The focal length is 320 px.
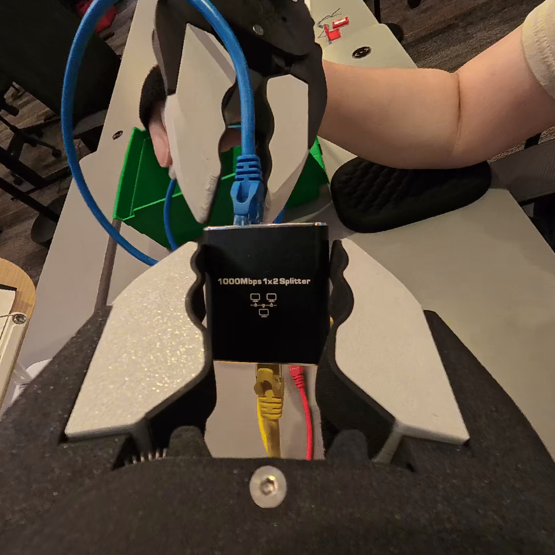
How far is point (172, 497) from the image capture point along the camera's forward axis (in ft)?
0.161

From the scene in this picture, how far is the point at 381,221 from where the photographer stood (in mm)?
388

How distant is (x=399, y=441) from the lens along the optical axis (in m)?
0.063

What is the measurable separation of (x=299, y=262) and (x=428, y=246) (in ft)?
0.978

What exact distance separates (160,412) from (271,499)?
1.09 inches

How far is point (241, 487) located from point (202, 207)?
0.114 meters

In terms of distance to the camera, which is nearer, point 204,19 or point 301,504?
point 301,504

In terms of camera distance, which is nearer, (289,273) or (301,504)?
(301,504)

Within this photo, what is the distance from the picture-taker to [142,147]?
1.765ft

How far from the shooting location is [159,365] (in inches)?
2.90

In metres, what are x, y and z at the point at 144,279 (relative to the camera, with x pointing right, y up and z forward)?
(-0.042, 0.000, 0.101)

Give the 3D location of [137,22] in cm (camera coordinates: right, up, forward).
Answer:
(-56.3, 103.2, 122.2)

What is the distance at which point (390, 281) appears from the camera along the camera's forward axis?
4.06 inches

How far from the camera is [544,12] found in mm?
262

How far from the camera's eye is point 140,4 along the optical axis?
4.330 ft

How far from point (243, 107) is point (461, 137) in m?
0.313
